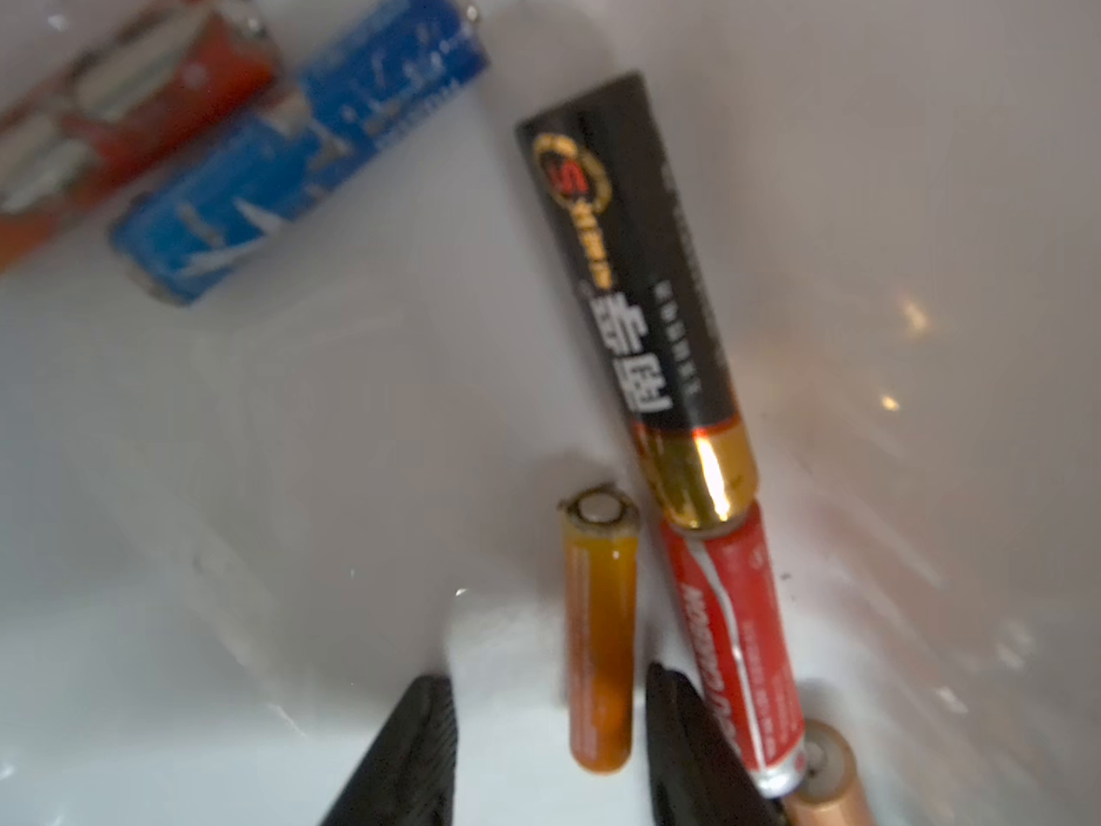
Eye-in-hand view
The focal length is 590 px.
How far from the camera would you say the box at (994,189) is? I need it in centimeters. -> 7.4
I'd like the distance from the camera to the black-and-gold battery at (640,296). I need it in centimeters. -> 6.7
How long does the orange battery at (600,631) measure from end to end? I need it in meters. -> 0.048
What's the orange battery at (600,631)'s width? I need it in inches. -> 0.4
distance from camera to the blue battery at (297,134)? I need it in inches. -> 2.3
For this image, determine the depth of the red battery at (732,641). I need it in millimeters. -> 85
